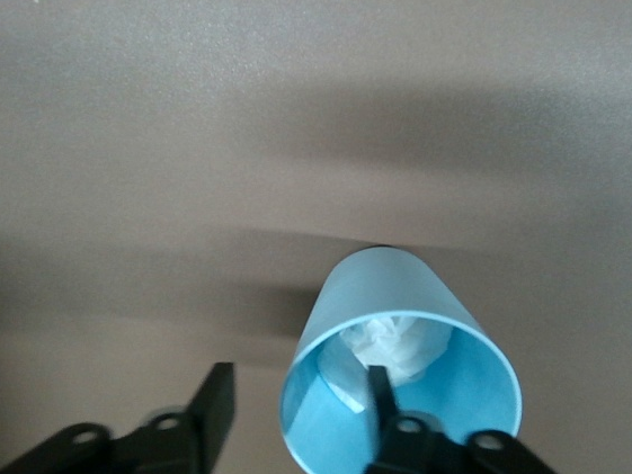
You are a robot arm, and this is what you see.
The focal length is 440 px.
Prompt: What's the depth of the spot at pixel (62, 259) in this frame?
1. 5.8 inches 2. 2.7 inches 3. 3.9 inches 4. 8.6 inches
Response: 4

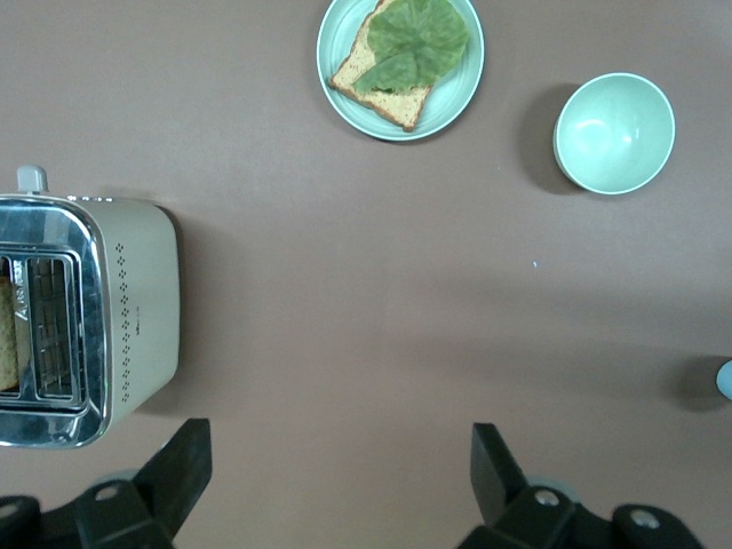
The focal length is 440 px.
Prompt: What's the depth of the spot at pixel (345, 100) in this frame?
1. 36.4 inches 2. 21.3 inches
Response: 2

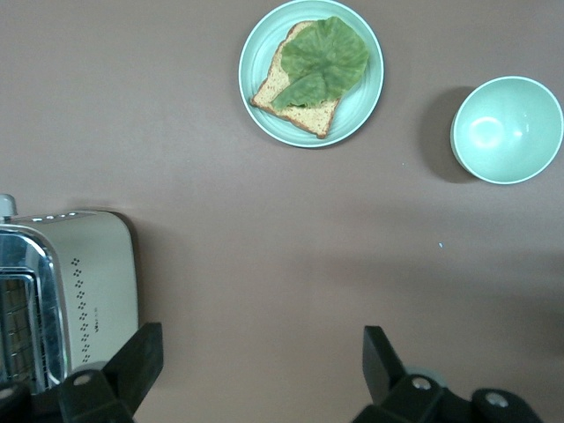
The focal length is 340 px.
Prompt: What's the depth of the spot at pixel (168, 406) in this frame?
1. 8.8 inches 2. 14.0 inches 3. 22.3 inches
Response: 3

